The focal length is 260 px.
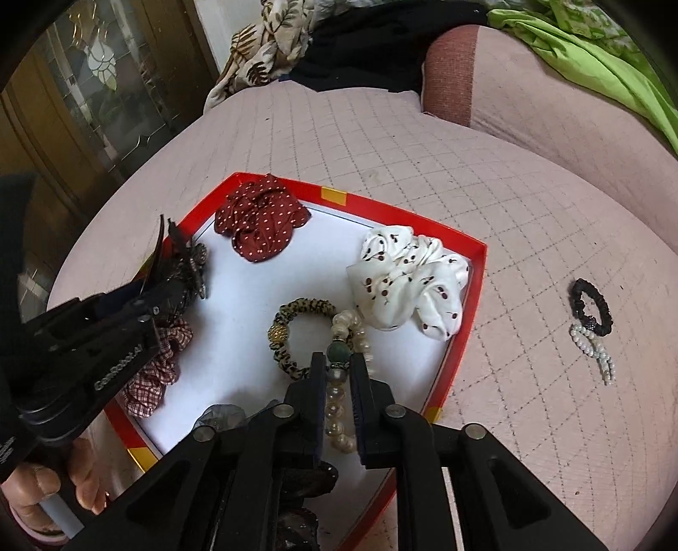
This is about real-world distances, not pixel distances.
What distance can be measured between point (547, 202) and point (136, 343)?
1.285 ft

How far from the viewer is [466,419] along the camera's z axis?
0.459 ft

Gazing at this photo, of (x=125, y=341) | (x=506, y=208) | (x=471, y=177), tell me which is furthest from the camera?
(x=471, y=177)

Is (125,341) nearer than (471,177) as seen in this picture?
Yes

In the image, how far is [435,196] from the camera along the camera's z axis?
24.1 cm

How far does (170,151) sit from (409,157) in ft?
1.654

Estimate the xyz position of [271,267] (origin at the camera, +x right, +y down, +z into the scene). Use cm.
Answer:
(-5.1, -2.1, 20.8)

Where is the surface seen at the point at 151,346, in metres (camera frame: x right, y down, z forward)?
(-0.086, 0.025, 0.098)

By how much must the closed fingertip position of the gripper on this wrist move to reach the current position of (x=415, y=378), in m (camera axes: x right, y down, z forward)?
(0.050, 0.017, 0.024)

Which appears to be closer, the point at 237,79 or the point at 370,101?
the point at 370,101

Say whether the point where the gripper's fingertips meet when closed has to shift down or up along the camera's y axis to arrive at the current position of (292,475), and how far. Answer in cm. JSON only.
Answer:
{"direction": "down", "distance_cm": 4.8}

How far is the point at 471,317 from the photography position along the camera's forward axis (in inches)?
5.63

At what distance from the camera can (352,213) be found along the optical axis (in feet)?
0.731

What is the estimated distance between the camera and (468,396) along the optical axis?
0.484 feet

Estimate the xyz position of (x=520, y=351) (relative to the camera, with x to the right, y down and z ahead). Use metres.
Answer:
(0.139, 0.044, 0.155)

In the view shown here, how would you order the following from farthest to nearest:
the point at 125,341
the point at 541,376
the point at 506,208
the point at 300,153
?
the point at 300,153
the point at 506,208
the point at 541,376
the point at 125,341

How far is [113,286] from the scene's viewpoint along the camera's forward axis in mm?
241

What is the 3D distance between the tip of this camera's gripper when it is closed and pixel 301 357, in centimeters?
4.4

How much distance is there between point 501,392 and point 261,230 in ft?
0.708

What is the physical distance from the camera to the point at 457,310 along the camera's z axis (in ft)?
0.451

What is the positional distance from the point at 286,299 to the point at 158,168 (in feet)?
1.534

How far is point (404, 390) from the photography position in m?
0.150

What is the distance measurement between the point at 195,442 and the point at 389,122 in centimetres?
43.9

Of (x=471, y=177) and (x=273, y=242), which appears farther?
(x=471, y=177)

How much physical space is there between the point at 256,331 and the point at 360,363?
9.6 cm

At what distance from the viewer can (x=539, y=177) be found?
0.248 m

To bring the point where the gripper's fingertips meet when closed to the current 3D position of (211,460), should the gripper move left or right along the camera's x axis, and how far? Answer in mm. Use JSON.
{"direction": "left", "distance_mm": 36}
